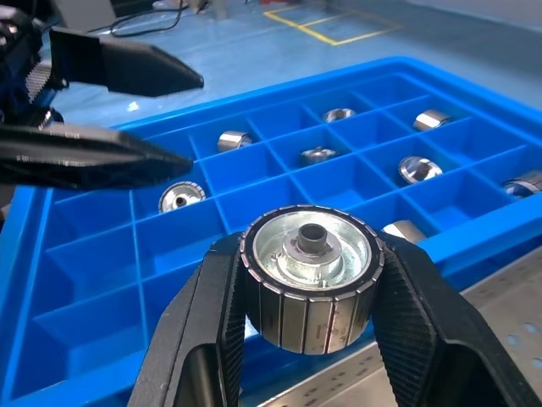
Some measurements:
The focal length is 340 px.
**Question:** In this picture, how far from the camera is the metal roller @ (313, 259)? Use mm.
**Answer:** Approximately 77 millimetres

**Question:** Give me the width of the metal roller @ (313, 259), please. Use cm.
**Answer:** Approximately 2.9 centimetres

